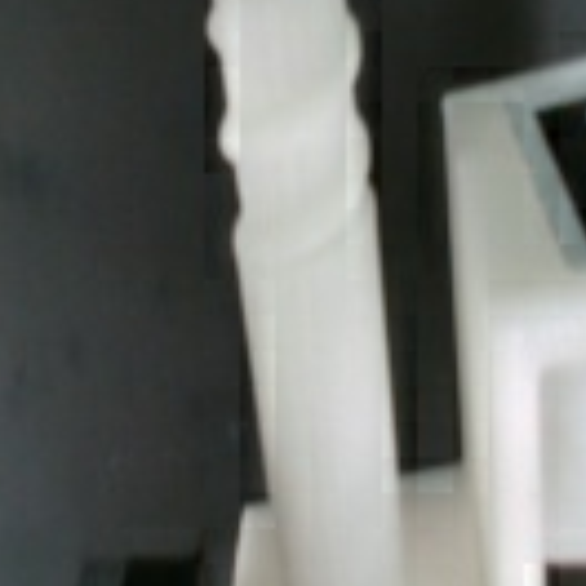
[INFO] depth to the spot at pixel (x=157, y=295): 14.6 cm
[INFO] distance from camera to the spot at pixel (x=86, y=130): 13.9 cm
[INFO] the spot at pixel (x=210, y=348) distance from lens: 14.8 cm
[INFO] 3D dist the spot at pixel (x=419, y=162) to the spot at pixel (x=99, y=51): 6.2 cm
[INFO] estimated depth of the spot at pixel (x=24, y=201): 14.4 cm
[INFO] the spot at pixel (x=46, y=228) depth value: 14.5 cm
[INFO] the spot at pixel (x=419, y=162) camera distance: 13.4 cm
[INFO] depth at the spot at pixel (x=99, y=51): 13.4 cm
